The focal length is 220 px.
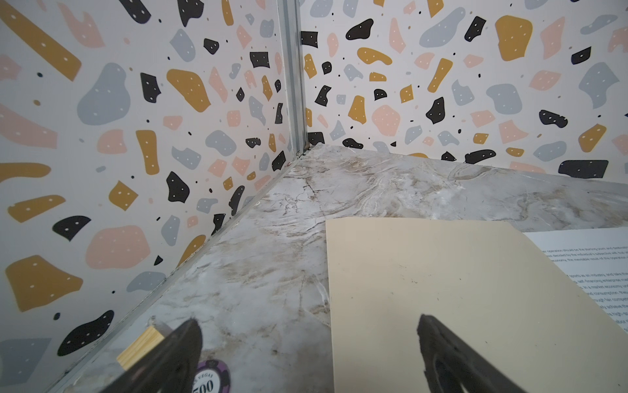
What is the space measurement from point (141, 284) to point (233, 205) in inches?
6.95

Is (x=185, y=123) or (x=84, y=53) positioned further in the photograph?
(x=185, y=123)

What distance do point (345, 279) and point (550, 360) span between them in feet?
0.546

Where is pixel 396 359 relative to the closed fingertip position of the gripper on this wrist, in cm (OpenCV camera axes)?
(7.0, 6.2, 8.0)

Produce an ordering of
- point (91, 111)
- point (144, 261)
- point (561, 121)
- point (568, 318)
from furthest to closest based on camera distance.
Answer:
1. point (561, 121)
2. point (144, 261)
3. point (91, 111)
4. point (568, 318)

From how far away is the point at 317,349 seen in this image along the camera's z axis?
0.621 ft

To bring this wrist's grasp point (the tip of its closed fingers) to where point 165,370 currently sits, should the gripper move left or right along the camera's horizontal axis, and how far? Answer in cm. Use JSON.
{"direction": "left", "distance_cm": 4.6}

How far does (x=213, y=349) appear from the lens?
19.5cm

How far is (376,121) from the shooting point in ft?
1.565

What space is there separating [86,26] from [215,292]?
268 millimetres

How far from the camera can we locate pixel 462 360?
0.067 meters

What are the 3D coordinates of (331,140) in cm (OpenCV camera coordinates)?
(5.5, -15.0, 54.1)

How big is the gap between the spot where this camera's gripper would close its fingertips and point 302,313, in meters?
0.129

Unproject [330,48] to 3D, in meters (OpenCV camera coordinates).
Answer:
(0.042, -0.293, 0.440)

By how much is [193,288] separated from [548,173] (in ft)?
1.966

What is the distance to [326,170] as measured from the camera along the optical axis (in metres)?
0.428

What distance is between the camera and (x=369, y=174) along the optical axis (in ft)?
1.343

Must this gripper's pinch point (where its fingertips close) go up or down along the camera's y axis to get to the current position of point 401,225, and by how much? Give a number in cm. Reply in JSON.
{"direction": "up", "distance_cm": 2.7}

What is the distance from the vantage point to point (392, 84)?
1.401 feet

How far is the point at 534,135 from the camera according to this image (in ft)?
1.249

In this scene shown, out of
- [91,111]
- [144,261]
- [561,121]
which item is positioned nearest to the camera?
[91,111]

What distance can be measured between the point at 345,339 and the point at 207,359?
12.0 centimetres

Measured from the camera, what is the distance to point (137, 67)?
245 mm

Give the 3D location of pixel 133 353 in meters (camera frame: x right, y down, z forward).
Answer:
(-0.147, 0.115, 0.184)

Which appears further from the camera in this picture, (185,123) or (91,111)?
(185,123)

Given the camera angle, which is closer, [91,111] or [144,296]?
[91,111]

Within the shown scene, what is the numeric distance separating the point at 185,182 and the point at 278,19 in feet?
1.128
